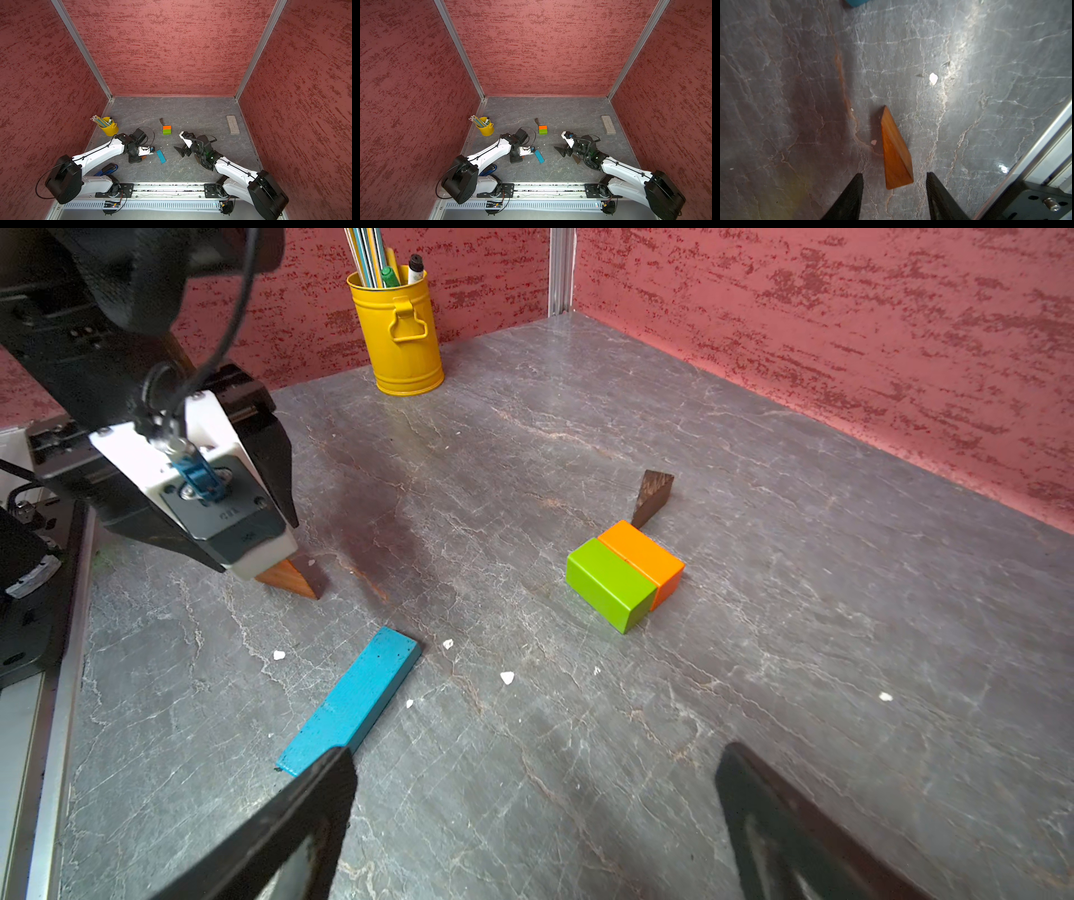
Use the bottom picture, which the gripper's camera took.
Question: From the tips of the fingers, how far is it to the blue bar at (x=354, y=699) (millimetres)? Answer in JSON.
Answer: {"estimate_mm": 170}

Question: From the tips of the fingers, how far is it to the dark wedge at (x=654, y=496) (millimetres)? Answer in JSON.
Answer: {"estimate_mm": 270}

